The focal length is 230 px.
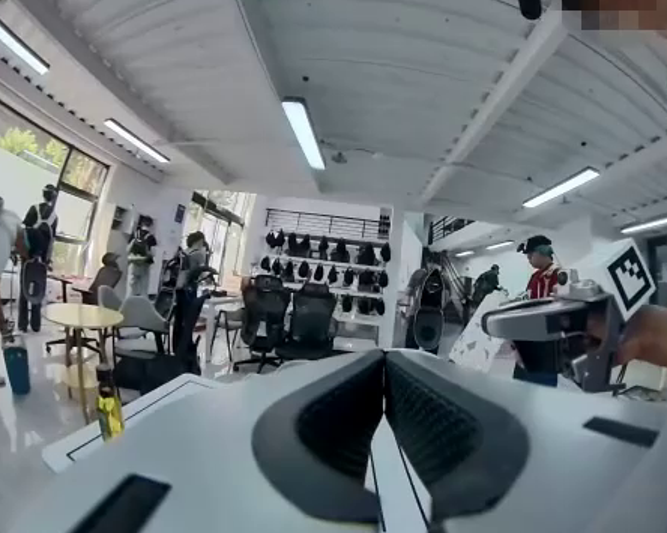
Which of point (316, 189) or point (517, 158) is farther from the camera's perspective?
point (316, 189)

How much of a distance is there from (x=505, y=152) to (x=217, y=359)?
14.531ft

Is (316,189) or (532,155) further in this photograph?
(316,189)

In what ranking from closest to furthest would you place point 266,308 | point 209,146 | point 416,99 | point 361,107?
point 416,99
point 361,107
point 266,308
point 209,146

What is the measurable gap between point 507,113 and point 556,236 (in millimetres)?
3862

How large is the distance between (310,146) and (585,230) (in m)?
5.102

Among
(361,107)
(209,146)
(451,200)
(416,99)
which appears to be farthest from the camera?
(451,200)

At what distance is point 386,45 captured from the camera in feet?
3.881

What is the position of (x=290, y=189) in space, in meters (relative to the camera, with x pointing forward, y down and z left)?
(4.227, -1.443, 0.848)

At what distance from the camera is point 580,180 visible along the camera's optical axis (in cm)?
138.6

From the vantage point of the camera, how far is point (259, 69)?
137.4 centimetres

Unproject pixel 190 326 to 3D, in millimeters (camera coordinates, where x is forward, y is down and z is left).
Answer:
(1406, 395, 936)

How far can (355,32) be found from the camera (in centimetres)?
112.7

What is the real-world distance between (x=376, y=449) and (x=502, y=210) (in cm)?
485.5

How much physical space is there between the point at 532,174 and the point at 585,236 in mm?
2195

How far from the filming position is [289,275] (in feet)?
11.759

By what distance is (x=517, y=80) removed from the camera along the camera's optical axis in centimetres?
92.9

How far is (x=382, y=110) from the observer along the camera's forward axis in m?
1.927

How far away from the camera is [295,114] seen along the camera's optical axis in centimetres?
173.8

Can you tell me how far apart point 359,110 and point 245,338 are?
8.926ft

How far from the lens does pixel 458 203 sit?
379.0cm

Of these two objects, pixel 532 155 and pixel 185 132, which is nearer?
pixel 532 155

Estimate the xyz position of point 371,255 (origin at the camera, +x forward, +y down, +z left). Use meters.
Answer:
(3.507, -0.162, -0.595)
